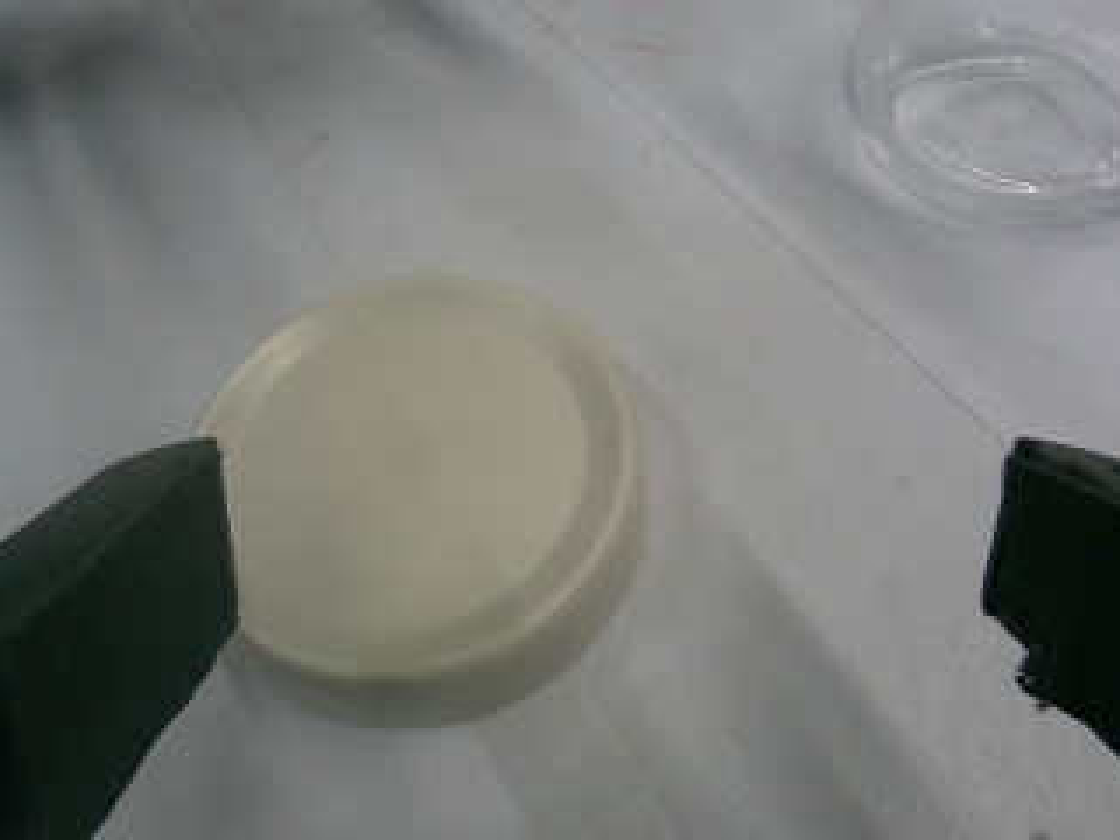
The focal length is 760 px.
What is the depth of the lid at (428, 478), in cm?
14.4
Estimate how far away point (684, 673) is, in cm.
12.8
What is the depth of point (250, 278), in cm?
18.5
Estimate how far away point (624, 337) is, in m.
0.17
